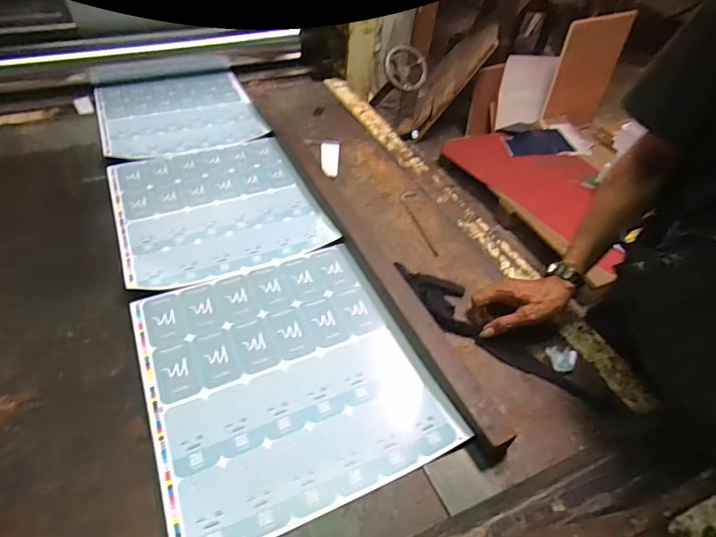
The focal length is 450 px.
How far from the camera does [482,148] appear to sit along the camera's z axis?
241.5cm

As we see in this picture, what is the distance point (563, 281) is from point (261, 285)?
459 millimetres

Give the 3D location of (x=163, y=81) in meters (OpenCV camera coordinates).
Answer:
(-0.530, -0.509, 1.202)

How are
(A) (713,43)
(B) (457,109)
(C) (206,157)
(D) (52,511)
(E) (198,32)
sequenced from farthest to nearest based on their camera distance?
1. (B) (457,109)
2. (E) (198,32)
3. (C) (206,157)
4. (A) (713,43)
5. (D) (52,511)

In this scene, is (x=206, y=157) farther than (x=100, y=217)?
Yes

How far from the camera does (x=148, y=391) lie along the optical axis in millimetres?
583

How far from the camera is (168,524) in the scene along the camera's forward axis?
471 millimetres

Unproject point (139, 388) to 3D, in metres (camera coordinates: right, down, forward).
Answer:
(-0.290, 0.158, 0.585)

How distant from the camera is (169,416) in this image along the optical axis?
56.1 centimetres

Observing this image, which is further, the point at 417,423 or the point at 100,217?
the point at 100,217

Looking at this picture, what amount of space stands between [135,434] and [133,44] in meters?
1.06

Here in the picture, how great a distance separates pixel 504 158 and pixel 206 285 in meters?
2.07

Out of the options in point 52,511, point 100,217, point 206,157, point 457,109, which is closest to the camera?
point 52,511

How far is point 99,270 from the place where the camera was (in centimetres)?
71.9

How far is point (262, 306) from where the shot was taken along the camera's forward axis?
691 millimetres

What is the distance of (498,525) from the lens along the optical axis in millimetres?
486

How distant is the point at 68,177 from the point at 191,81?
47.8cm

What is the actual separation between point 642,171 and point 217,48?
111.4cm

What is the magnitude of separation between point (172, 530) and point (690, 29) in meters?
0.86

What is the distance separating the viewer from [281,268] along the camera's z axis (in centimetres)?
75.5

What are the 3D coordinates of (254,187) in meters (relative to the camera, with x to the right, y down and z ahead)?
(-0.211, -0.164, 0.902)

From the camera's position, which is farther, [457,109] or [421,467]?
[457,109]

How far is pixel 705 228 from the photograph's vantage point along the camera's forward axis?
56.6 cm
